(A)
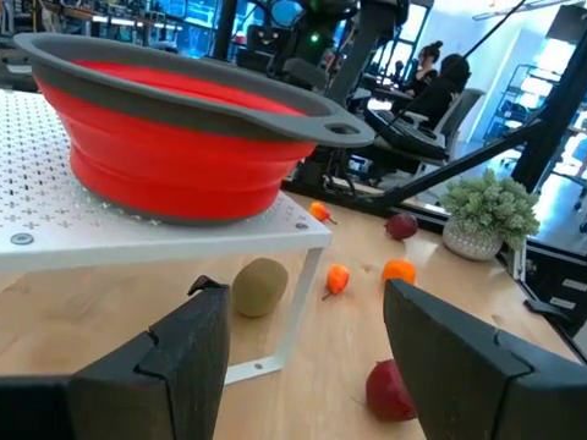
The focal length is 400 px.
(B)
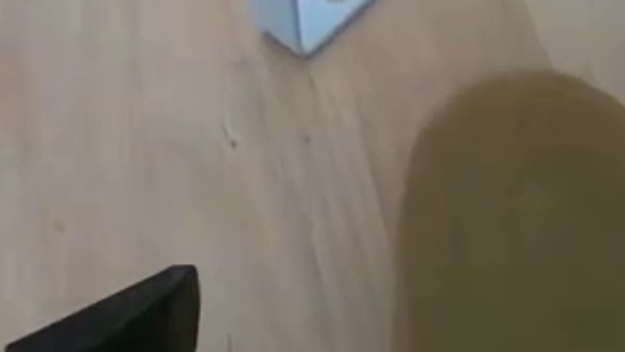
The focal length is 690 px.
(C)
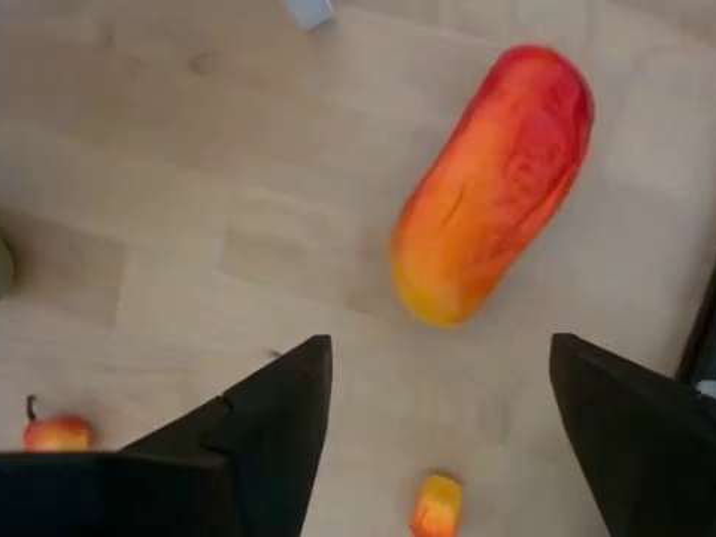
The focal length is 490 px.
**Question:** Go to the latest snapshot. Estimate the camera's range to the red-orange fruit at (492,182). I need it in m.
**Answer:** 0.180

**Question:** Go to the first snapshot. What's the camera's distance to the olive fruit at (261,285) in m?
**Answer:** 0.378

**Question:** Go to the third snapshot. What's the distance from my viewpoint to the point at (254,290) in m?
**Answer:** 0.257

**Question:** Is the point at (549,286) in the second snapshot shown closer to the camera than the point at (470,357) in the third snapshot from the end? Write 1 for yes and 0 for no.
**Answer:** 0

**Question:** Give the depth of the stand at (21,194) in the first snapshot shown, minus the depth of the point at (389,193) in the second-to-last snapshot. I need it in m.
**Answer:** 0.072

